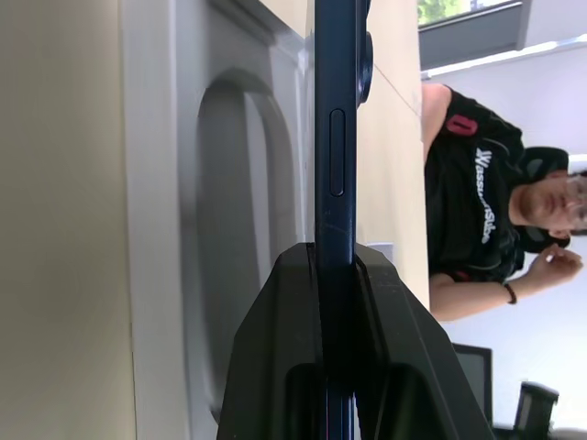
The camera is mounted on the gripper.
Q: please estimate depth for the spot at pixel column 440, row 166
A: 90.3 centimetres
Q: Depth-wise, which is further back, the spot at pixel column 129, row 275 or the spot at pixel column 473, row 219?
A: the spot at pixel column 473, row 219
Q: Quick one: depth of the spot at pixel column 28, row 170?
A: 7.4 centimetres
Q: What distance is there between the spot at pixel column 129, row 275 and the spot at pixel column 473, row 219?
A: 95.0 centimetres
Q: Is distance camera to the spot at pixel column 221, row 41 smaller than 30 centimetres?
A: yes
